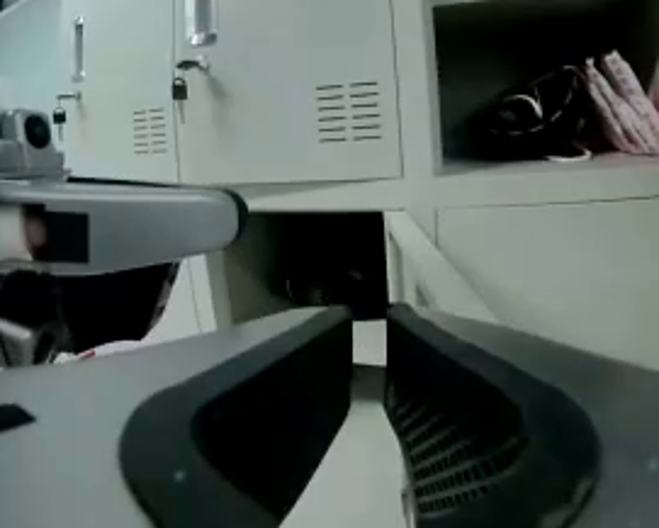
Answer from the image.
Query: Can you estimate how far the surface at (533,283) is from the surface at (52,322)?
Result: Approximately 0.372 metres.
Query: Let me check the distance from the surface at (635,171) to the surface at (159,191).
Result: My estimate is 0.376 metres.
Query: If I'm looking through this camera, how far away is the surface at (635,171)?
Result: 0.268 metres or so.
Query: Out of the surface at (533,283) and the surface at (52,322), which one is the farther away?
Result: The surface at (533,283), I'd say.
